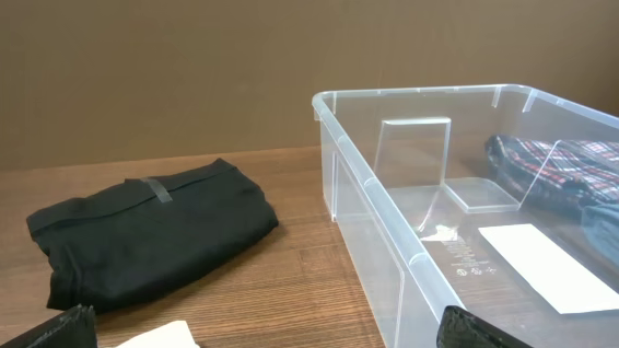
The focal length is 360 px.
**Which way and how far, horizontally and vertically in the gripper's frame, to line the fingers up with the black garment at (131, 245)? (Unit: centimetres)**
It's 13.4 cm left and 12.0 cm down.

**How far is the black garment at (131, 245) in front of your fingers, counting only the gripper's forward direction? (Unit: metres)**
Estimated 0.216 m.

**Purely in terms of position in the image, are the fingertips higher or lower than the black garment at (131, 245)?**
In the image, the fingertips appear lower than the black garment at (131, 245).

